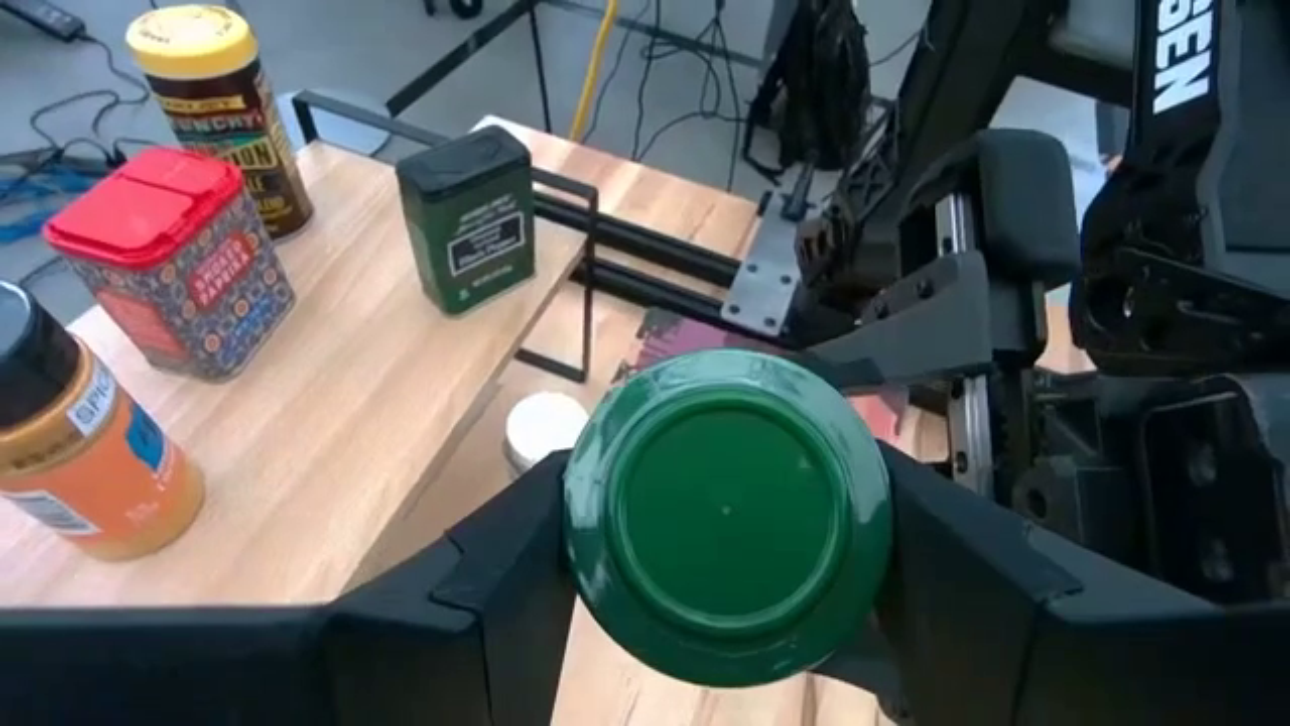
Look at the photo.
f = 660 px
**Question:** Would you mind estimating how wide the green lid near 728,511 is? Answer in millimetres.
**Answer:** About 42 mm

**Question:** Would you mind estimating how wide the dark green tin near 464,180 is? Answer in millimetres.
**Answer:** About 62 mm

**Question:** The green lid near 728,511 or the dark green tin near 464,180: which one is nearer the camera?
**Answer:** The green lid

